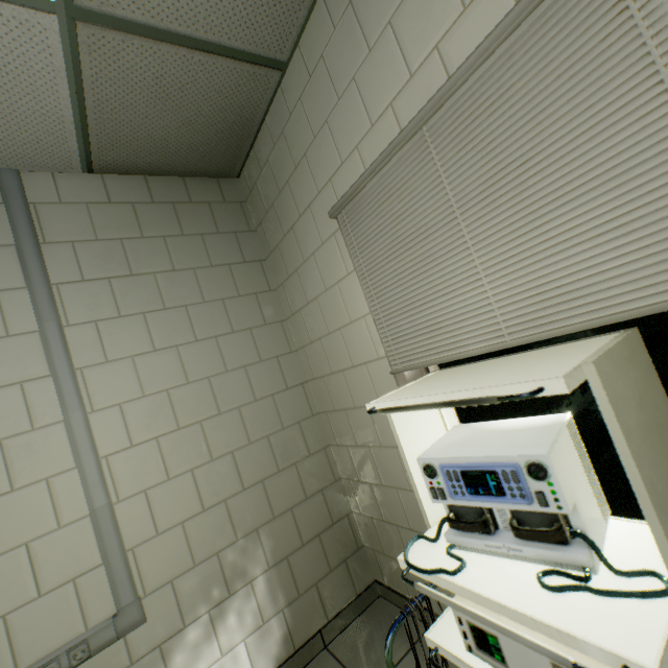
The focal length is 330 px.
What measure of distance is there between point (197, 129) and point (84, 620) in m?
2.69

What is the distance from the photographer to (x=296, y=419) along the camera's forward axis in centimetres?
241

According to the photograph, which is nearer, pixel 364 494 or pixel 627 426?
pixel 627 426

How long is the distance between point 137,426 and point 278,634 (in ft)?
4.92

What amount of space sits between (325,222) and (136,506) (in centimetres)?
188

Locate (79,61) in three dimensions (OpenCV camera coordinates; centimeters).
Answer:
(-113, -122, 149)

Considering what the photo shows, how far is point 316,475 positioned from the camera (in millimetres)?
2381

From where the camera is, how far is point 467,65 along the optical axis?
1.06m

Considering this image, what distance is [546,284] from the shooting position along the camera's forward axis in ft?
3.44

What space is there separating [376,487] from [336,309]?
1167 millimetres

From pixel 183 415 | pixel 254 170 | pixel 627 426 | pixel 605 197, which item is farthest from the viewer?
pixel 254 170

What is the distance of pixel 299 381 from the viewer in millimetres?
2496

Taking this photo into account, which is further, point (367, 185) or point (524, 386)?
point (367, 185)

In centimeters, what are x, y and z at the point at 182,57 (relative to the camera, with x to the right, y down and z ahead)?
(-73, -133, 161)

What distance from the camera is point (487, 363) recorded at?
98cm

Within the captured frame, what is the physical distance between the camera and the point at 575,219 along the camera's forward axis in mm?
952

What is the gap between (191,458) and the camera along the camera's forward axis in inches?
78.9

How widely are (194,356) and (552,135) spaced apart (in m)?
2.07

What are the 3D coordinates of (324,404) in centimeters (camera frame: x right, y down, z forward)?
(-7, 51, 242)

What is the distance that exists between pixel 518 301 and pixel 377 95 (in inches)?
41.8

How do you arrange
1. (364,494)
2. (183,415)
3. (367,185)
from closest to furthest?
(367,185), (183,415), (364,494)

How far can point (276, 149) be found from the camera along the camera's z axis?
2156 mm

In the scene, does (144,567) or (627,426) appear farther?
(144,567)
